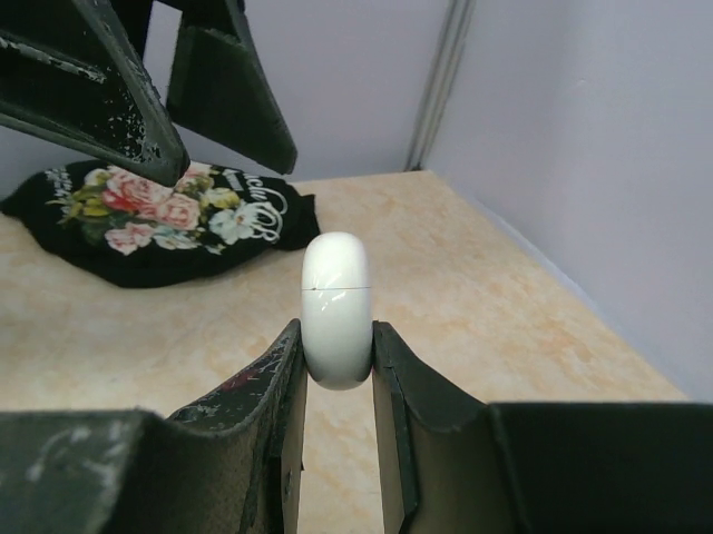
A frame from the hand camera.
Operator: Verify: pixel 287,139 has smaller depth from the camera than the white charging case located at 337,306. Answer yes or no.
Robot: No.
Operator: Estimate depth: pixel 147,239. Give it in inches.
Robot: Seen from the camera, pixel 147,239 lies at a depth of 19.7 in.
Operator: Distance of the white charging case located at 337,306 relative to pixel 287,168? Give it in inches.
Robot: The distance separating pixel 287,168 and the white charging case located at 337,306 is roughly 4.4 in.
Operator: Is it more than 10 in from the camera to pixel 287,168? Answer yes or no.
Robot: No.
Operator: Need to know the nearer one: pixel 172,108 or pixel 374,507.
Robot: In the comparison between pixel 172,108 and pixel 374,507, the closer to the camera is pixel 172,108.
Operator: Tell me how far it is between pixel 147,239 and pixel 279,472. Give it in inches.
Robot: As the crow flies, pixel 147,239 to pixel 279,472 is 18.9 in.
